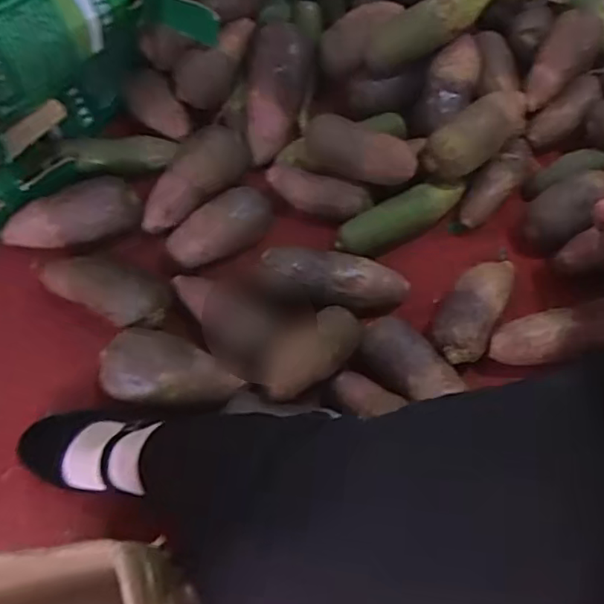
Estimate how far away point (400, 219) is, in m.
0.732
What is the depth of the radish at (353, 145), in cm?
73.0
